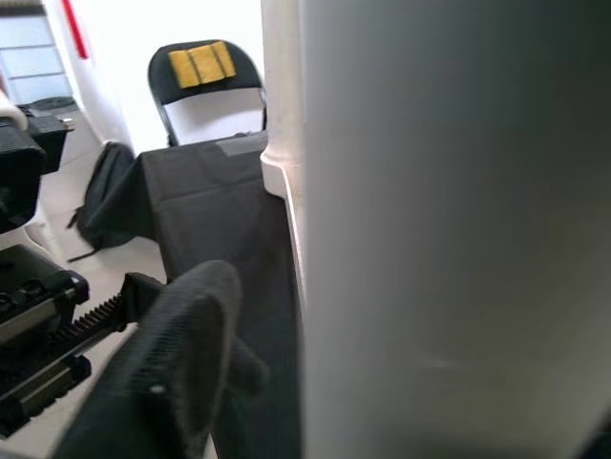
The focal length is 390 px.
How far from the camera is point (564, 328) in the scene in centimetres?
9.2

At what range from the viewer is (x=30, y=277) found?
0.154 metres

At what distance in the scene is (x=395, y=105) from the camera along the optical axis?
0.291 ft

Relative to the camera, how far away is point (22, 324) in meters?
0.145

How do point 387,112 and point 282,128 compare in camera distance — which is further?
point 282,128

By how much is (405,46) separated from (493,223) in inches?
1.71

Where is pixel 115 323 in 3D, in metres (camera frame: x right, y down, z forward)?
(-0.089, 0.046, 0.179)

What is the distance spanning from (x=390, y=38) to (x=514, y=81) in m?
0.027

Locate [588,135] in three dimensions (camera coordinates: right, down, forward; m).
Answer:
(0.056, -0.018, 0.076)

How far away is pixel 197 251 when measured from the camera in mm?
324

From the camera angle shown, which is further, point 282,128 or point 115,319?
point 282,128

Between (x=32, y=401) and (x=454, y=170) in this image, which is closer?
(x=454, y=170)

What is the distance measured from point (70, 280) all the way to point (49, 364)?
0.034 meters

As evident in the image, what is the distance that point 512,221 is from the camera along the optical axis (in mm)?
85

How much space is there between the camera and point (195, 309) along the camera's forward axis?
7.5 centimetres

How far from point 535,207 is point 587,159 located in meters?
0.013

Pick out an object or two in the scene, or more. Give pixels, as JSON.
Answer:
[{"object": "dark bag", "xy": [105, 190]}]

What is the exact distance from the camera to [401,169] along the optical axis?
93 mm
